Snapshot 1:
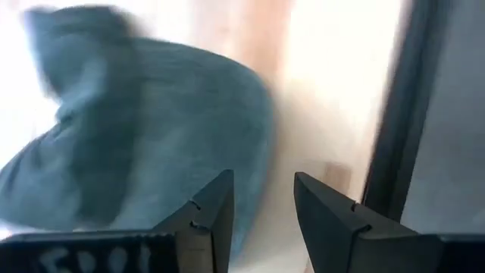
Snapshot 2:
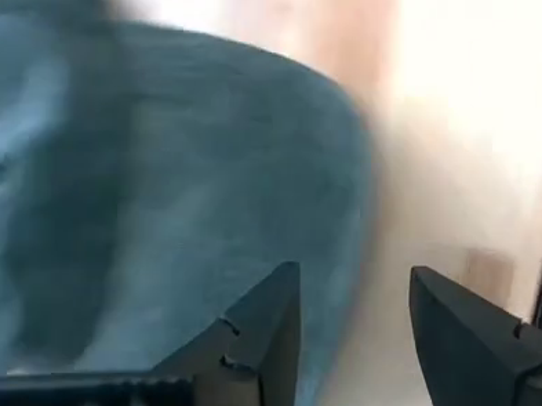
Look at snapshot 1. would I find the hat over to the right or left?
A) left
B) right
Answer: A
